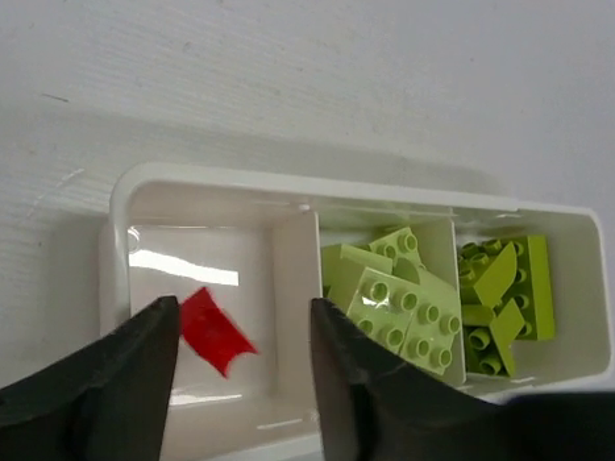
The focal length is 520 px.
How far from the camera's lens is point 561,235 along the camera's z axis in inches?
12.75

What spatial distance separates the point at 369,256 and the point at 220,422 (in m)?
0.096

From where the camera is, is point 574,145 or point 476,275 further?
point 574,145

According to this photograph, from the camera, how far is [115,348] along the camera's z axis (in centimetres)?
10.0

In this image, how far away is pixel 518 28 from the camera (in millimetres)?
403

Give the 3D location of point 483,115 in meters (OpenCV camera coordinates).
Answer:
(0.120, -0.078, 0.363)

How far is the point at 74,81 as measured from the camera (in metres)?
0.205

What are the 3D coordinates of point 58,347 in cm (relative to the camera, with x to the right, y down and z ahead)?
(-9.5, 4.4, 18.8)

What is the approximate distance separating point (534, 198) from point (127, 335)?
34.6 centimetres

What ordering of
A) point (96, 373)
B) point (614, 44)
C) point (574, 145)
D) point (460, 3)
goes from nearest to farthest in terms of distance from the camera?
point (96, 373)
point (460, 3)
point (574, 145)
point (614, 44)

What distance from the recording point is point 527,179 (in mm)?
382

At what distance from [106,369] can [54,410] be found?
21 mm

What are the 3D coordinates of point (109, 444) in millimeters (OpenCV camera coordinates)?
(-33, 36, 82)

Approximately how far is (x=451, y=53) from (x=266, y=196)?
222 millimetres

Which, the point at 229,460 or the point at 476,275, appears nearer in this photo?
the point at 229,460

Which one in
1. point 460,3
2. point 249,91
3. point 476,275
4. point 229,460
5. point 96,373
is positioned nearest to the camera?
point 96,373

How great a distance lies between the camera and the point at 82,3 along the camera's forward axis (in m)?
0.212

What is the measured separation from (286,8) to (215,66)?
59 millimetres

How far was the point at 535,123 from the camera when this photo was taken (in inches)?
15.74

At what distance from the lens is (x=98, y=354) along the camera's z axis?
0.096 metres

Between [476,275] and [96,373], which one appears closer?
[96,373]

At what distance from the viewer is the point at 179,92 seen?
0.232 metres

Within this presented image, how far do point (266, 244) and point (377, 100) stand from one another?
0.119 metres
